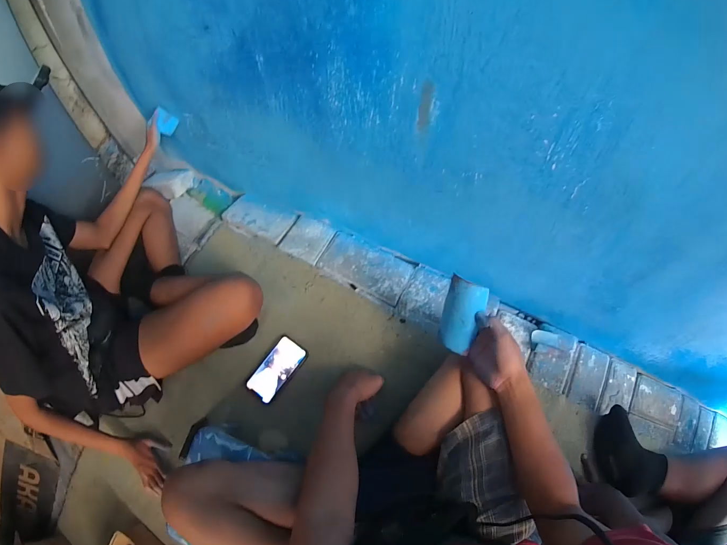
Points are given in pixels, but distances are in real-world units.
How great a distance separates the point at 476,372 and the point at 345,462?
24.5cm

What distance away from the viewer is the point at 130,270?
71.9 centimetres

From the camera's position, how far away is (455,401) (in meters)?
0.493

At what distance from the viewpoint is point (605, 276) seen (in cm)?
45.0

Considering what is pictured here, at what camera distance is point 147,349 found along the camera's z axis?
1.724 ft

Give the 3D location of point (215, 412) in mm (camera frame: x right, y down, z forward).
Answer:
(-317, 300, 605)

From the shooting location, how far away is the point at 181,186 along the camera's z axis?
95.9 cm

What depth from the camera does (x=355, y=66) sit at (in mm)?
393

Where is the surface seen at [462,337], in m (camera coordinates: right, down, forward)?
(0.157, 0.102, 0.494)

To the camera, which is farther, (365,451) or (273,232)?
(273,232)

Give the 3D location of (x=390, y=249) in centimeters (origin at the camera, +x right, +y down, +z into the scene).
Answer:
(6.4, -5.3, 77.2)

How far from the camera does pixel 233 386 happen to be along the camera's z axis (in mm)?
624

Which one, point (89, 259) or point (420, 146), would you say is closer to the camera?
point (420, 146)

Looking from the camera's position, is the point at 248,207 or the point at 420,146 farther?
the point at 248,207

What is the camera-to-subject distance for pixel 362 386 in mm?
554

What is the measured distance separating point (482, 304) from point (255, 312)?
1.289ft

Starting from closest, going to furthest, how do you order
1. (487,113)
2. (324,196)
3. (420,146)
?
(487,113) < (420,146) < (324,196)

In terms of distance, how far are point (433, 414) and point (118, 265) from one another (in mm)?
804

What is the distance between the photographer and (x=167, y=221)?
765 millimetres

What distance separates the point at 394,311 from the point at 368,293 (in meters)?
0.071

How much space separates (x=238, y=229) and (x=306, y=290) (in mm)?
278

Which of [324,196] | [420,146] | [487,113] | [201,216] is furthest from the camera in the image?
[201,216]

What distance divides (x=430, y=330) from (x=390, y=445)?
26.3 centimetres
